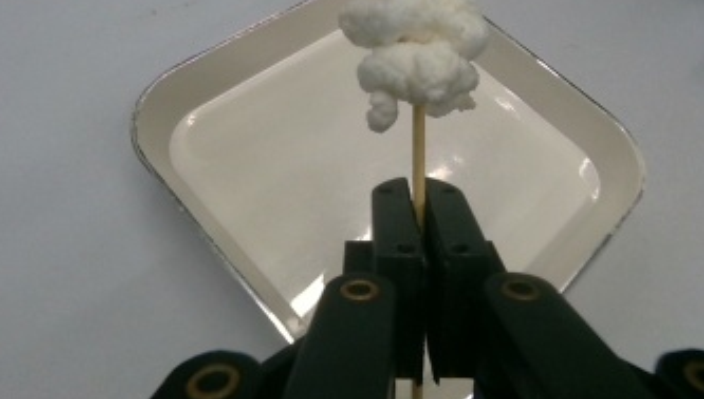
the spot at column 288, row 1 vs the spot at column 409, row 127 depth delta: 3 cm
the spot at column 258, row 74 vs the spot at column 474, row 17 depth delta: 9 cm
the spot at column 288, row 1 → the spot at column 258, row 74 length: 5 cm
